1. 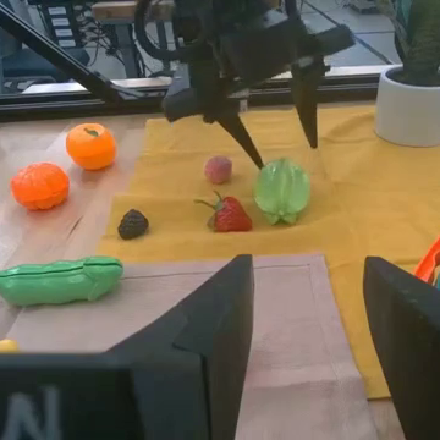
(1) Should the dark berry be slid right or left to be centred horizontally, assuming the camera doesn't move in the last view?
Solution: right
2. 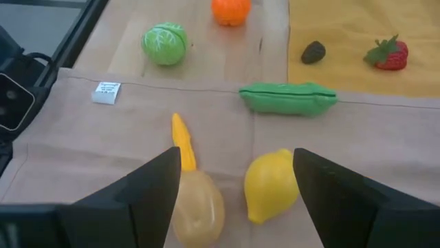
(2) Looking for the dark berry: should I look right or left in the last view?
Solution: right
